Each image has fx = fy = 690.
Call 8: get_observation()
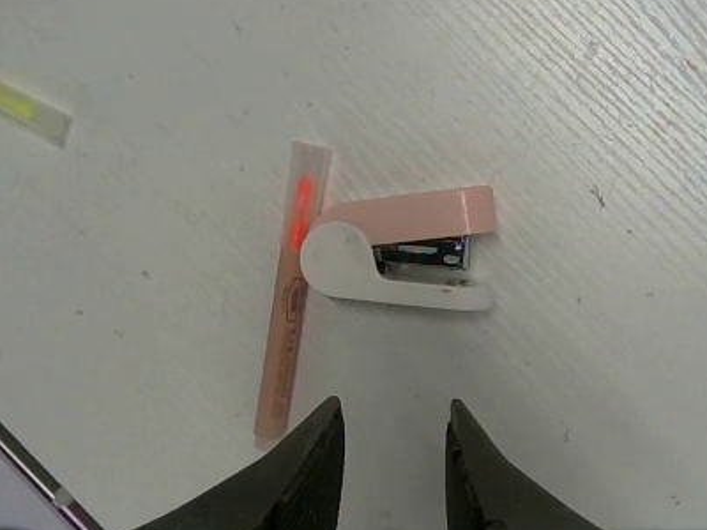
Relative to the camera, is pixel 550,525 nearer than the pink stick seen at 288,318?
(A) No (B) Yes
(B) Yes

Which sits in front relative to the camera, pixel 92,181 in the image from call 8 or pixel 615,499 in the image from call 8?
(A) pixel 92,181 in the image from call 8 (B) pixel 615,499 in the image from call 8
(B) pixel 615,499 in the image from call 8

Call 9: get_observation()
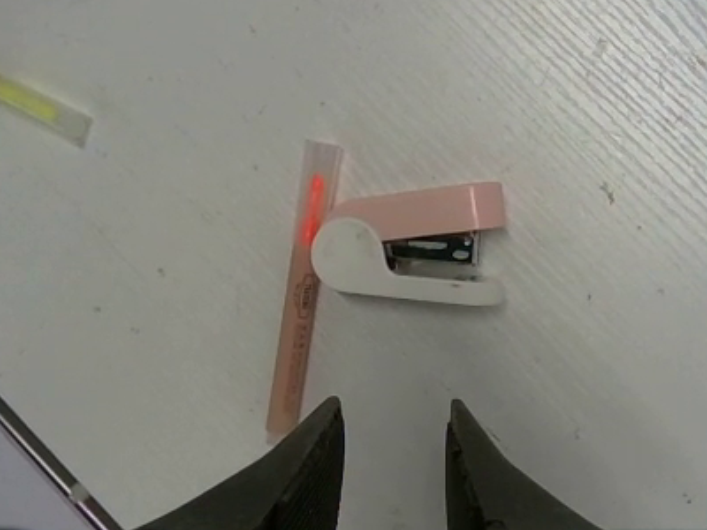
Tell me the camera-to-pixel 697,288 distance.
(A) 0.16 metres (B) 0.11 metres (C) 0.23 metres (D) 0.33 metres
(C) 0.23 metres

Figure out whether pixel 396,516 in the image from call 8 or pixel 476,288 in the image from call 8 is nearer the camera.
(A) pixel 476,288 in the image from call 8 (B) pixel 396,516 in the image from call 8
(A) pixel 476,288 in the image from call 8

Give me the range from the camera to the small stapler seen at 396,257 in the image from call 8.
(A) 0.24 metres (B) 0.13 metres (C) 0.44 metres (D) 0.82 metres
(A) 0.24 metres

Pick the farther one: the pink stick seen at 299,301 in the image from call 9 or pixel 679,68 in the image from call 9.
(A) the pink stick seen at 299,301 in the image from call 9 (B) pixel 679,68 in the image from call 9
(A) the pink stick seen at 299,301 in the image from call 9

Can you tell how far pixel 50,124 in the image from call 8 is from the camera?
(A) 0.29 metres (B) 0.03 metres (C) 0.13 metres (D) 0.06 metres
(A) 0.29 metres

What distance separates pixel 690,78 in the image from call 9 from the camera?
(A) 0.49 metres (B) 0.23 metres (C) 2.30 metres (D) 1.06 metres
(B) 0.23 metres

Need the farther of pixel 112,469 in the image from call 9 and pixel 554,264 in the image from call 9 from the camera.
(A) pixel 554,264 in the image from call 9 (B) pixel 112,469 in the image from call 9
(B) pixel 112,469 in the image from call 9

